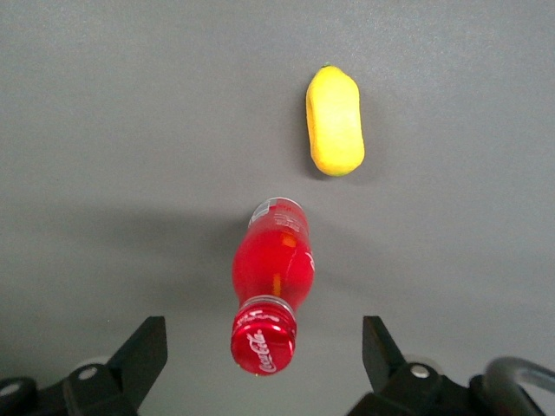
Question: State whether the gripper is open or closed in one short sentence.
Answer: The gripper is open.

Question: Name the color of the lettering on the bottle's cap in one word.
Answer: White

Question: Please determine whether the spot at column 335, row 120 is closer to the camera than the coke bottle at column 270, row 269.
Answer: No.

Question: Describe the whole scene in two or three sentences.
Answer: A red bottle with a red cap lies on a plain grey surface, with its cap toward the gripper. A yellow, oblong object that looks like a fruit lies beyond it. Two black gripper fingers are visible at the bottom corners of the view.

Question: How far off is the spot at column 335, row 120 from the coke bottle at column 270, row 269, in mm?
Answer: 132

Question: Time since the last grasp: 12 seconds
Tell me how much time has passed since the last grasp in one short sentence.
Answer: 12 seconds have passed since the last grasp.

